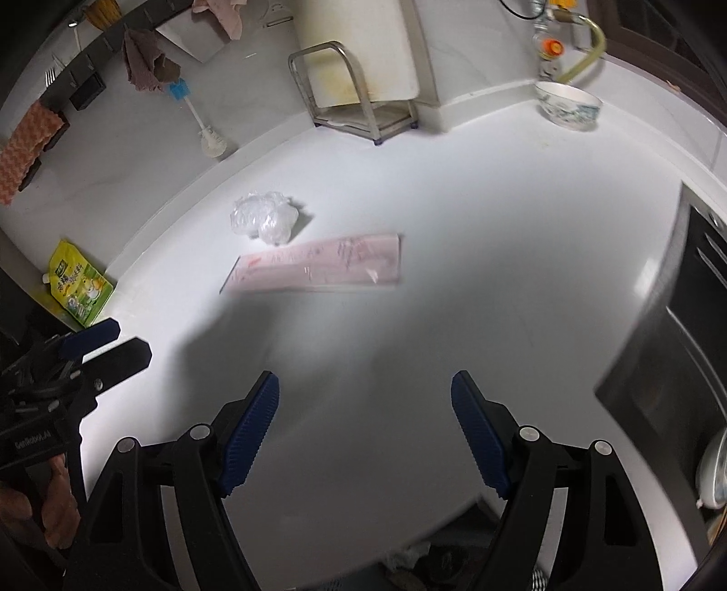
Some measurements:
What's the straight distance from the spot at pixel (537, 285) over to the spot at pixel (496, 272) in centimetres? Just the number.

3.4

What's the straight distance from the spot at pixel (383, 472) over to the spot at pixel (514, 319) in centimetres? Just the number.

13.1

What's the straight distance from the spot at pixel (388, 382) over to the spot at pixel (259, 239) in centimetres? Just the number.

22.4

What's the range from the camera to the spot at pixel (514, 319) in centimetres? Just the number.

17.3

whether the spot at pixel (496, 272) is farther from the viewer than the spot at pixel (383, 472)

Yes

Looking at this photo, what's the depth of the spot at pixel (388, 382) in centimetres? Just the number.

17.6

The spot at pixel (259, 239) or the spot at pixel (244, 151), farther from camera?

spot at pixel (244, 151)

